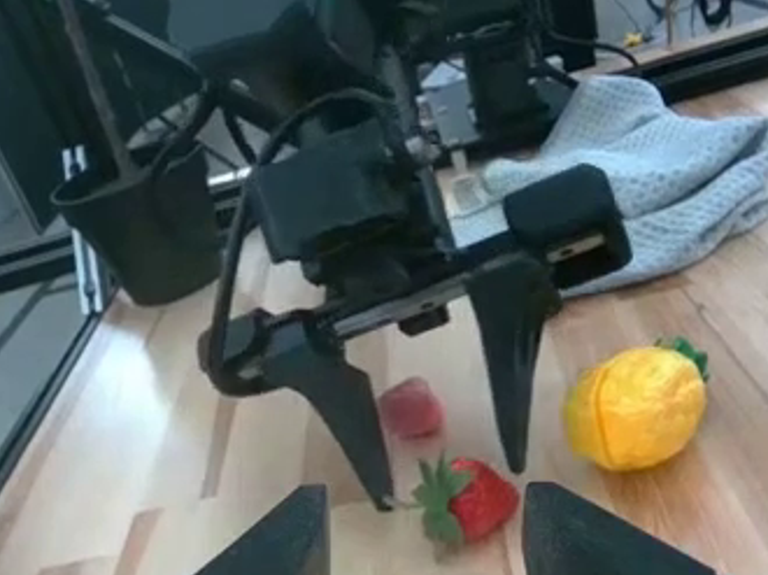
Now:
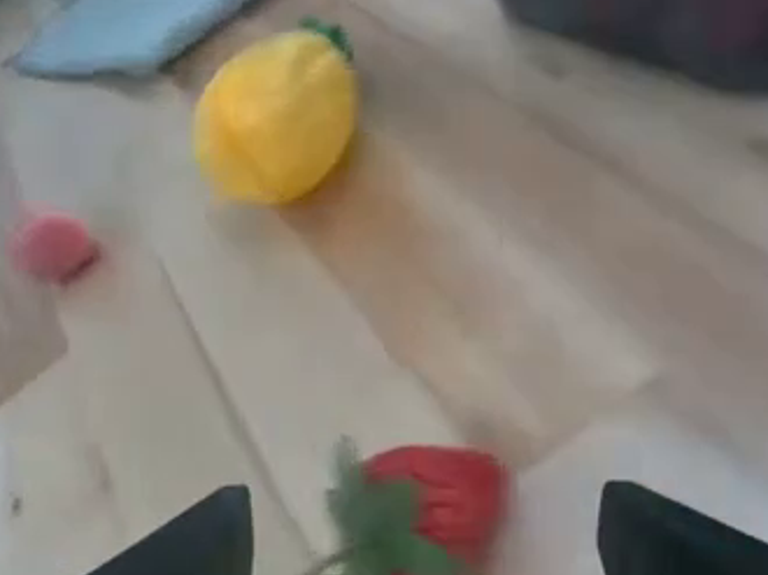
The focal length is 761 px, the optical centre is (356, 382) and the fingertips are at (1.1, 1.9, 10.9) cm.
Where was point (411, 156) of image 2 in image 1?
[724, 475]
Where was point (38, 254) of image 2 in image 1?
[395, 412]
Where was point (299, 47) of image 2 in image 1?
[675, 370]
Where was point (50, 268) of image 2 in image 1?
[400, 426]
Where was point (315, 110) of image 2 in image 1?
[670, 422]
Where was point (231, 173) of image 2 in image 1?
[588, 440]
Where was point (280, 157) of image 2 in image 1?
[629, 444]
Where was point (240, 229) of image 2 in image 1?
[565, 469]
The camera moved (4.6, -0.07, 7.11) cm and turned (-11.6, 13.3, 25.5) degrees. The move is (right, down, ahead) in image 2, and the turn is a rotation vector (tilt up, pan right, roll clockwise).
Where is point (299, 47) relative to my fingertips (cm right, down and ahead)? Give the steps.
Same point in image 1: (675, 370)
Lens distortion: small
Without the rotation = (675, 370) rotated by (11.6, -13.3, -25.5) degrees = (428, 127)
Parallax in x = 428 - 299 = 129 px
Pixels from centre = 428 - 356 = 72 px
Depth = (focal length · move right - pixels from centre · move ahead) / parallax = (761 · 4.6 - 72 · 7.11) / 129 = (3500.6 - 511.92) / 129 = 2988.68 / 129 = 23.2 cm
Right of the camera = (x - centre x) · depth / focal length = (299 - 356) · 23.2 / 761 = -1.7 cm
Down from the camera = (y - centre y) · depth / focal length = (47 - 382) · 23.2 / 761 = -10.2 cm
From the fingertips = (right, down, depth) - fingertips = (-1.7, -10.2, 23.2) - (1.1, 1.9, 10.9) = (-2.8, -12.1, 12.3) cm
Between the fingers? no
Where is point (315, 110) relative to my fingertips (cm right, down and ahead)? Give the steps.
Same point in image 1: (670, 422)
Lens distortion: small
Without the rotation = (670, 422) rotated by (11.6, -13.3, -25.5) degrees = (442, 177)
Parallax in x = 442 - 315 = 127 px
Pixels from centre = 442 - 356 = 86 px
Depth = (focal length · move right - pixels from centre · move ahead) / parallax = (761 · 4.6 - 86 · 7.11) / 127 = (3500.6 - 611.46) / 127 = 2889.14 / 127 = 22.7 cm
Right of the camera = (x - centre x) · depth / focal length = (315 - 356) · 22.7 / 761 = -1.2 cm
Down from the camera = (y - centre y) · depth / focal length = (110 - 382) · 22.7 / 761 = -8.1 cm
From the fingertips = (right, down, depth) - fingertips = (-1.2, -8.1, 22.7) - (1.1, 1.9, 10.9) = (-2.3, -10.0, 11.8) cm
Between the fingers? no
